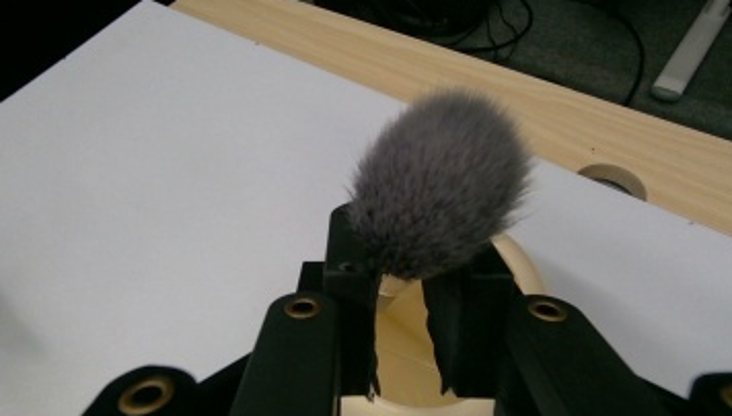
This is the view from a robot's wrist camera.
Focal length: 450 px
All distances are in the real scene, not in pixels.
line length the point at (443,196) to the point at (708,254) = 270 millimeters.
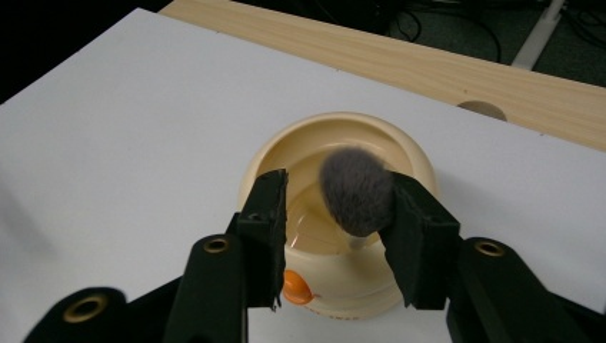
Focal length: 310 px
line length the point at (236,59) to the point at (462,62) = 263 millimeters.
